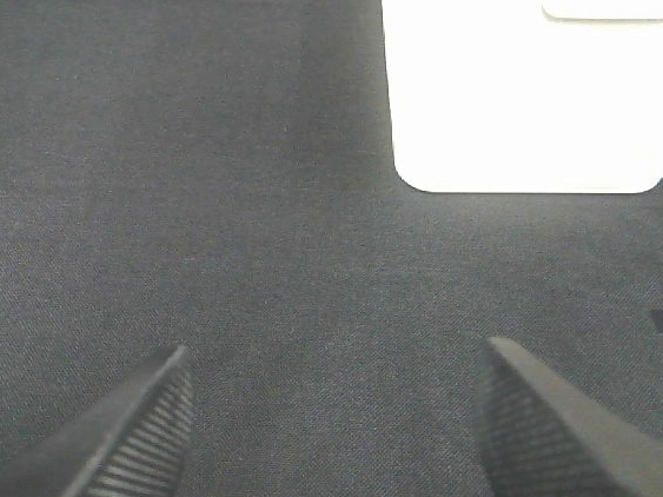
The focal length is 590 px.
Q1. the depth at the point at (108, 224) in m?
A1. Close to 0.480m.

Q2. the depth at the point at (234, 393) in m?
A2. Close to 0.393m.

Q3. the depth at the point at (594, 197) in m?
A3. Close to 0.500m.

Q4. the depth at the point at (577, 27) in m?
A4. Close to 0.362m.

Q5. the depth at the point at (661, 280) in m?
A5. Close to 0.449m.

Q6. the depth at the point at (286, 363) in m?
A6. Close to 0.407m.

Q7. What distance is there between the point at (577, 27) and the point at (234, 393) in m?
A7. Roughly 0.318m.

